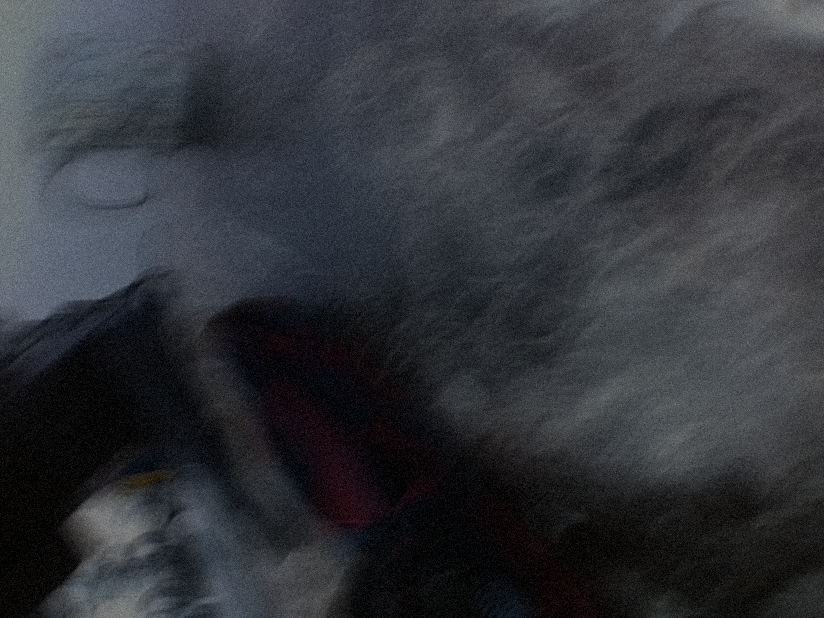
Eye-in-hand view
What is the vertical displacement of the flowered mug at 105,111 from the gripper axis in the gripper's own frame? Up 6.8cm
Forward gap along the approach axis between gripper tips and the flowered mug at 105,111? Roughly 23.5cm
